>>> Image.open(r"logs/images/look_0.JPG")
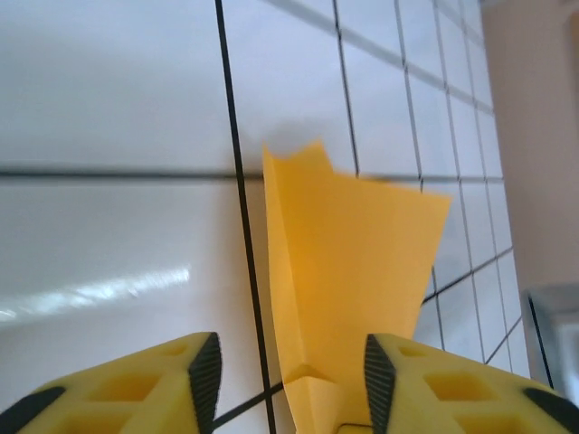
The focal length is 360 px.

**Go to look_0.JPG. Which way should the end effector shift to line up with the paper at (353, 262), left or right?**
right

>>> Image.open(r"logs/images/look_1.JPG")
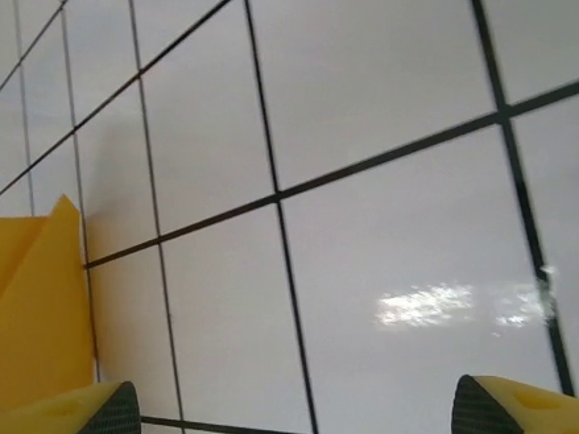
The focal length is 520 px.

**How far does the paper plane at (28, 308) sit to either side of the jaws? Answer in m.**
From here, 0.157m left.

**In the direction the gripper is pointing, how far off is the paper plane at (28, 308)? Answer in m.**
Something like 0.185m.

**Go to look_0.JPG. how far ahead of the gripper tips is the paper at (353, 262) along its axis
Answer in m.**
Approx. 0.065m.

